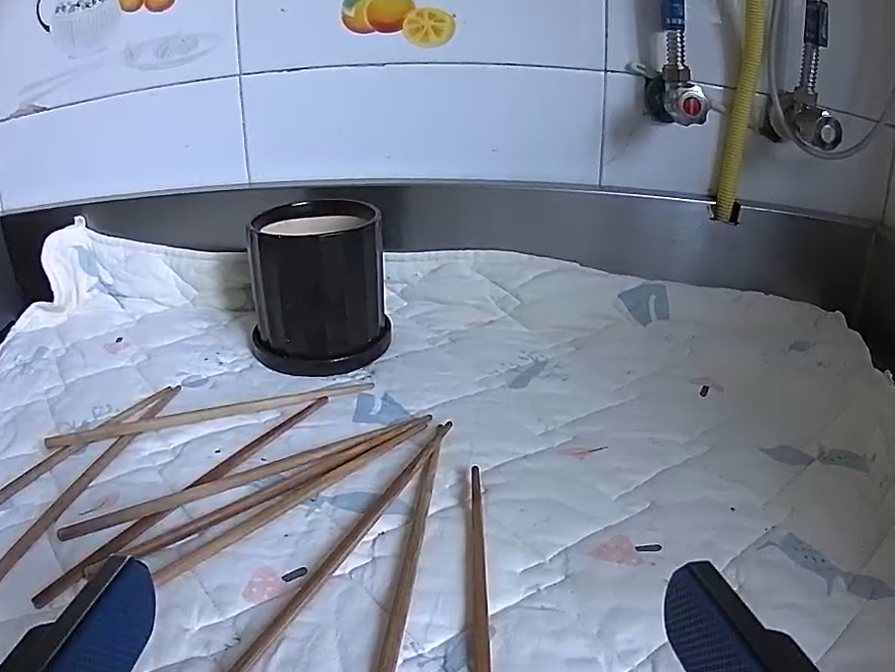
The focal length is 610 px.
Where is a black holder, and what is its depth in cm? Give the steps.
Pixel: (322, 320)
Endpoints: (254, 293), (382, 284)
Apparent span = √((382 − 254)² + (293 − 284)²) = 128 px
Actual span ≈ 9.7 cm
Distance = focal length × actual span ÷ apparent span = 610 × 9.7 ÷ 128 = 46.2 cm
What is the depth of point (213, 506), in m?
0.330
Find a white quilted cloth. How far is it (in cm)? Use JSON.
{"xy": [647, 428], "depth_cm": 38.5}
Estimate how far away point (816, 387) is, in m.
0.397
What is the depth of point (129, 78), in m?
0.502
